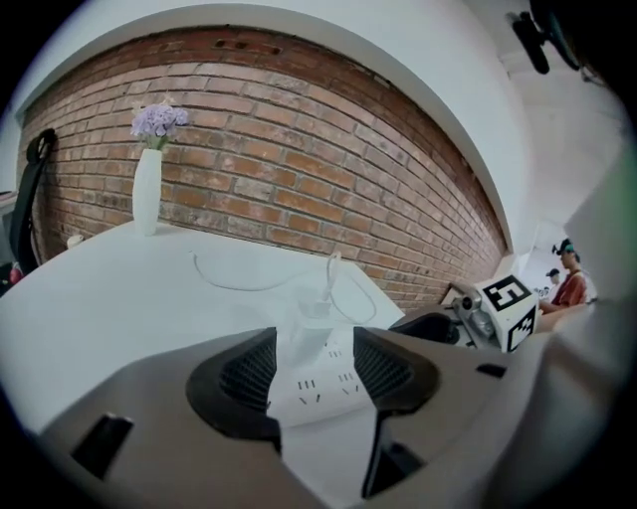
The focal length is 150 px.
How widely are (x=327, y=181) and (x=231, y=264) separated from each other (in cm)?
37.2

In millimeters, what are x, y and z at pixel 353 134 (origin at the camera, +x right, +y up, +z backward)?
(116, 394, -410)

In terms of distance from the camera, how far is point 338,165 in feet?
1.445

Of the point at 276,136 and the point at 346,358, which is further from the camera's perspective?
the point at 276,136

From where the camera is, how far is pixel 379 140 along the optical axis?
0.435 m

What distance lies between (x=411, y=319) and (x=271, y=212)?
0.446 m

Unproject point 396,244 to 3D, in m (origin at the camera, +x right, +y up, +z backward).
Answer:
(0.348, 0.046, -0.626)

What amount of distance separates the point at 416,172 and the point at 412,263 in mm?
445

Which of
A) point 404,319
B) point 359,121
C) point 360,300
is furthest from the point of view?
point 359,121

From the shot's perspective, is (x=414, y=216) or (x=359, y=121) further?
(x=414, y=216)

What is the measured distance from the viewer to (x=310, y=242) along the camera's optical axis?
1.703 feet

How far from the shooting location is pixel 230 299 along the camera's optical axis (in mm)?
219

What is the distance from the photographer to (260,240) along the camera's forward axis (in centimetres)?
47.3

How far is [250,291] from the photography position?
254 mm

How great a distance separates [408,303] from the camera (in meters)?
0.853

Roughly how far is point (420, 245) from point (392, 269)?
199mm

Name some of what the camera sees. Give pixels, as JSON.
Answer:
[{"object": "white charger", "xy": [316, 318]}, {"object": "vase", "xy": [147, 188]}]

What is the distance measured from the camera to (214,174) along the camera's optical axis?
35.9cm
